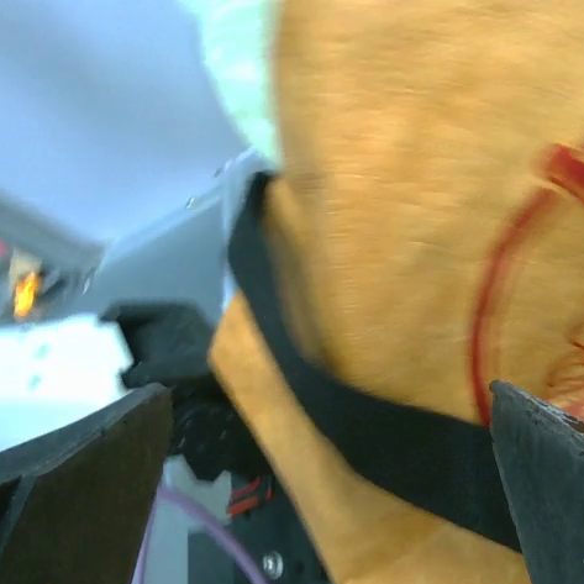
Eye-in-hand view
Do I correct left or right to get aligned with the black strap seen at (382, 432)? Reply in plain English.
From the hand's current position, the black strap seen at (382, 432) is to the right.

